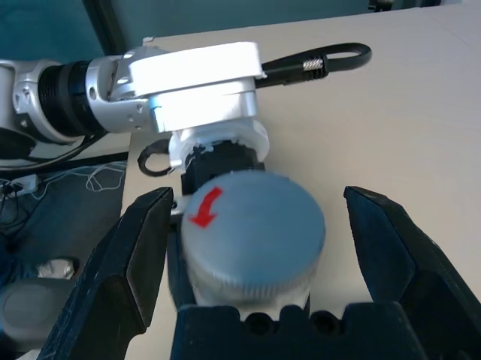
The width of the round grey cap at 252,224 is 0.05 metres.
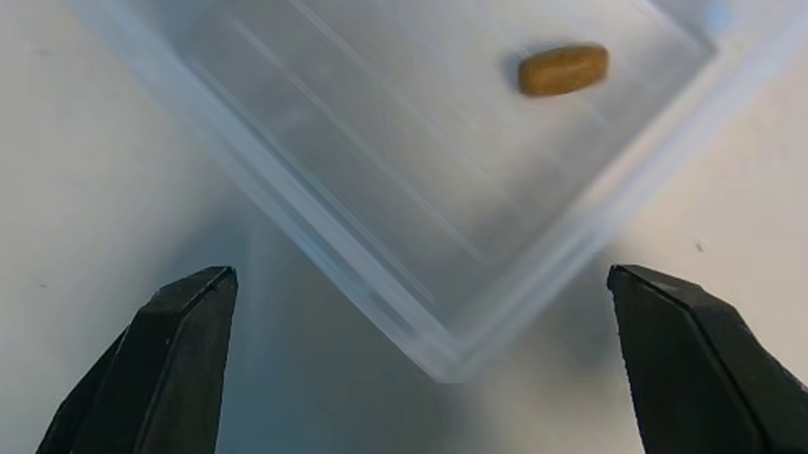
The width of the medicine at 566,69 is 0.01 metres.
